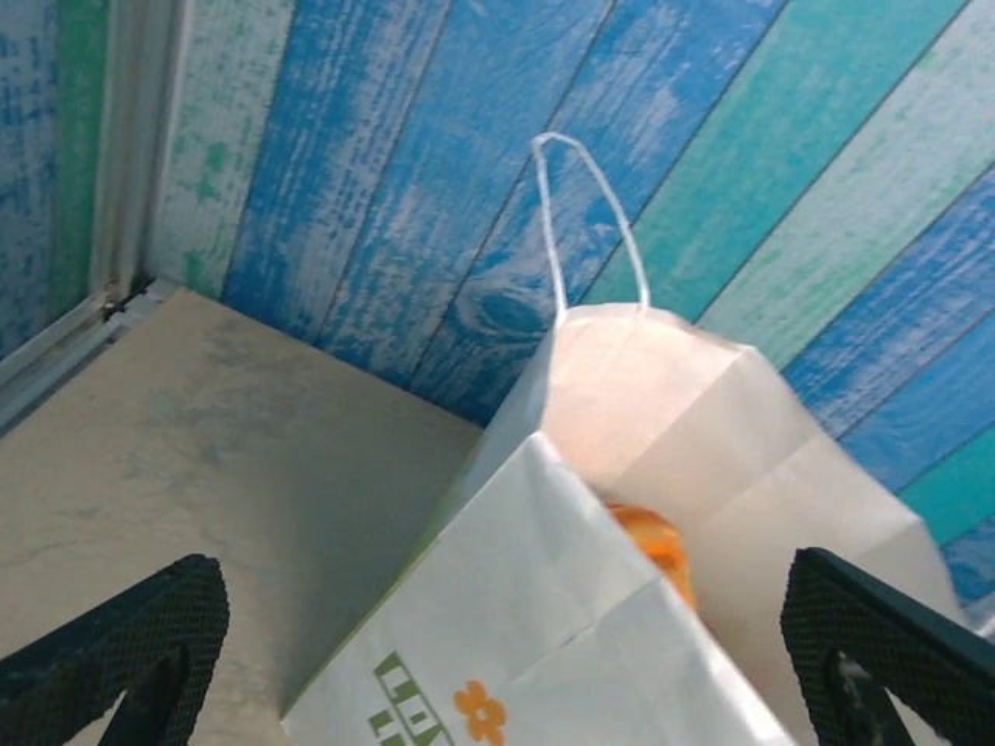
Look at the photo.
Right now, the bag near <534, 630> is 12 centimetres from the gripper tips.
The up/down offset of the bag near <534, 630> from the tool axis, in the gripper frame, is 9 centimetres down.
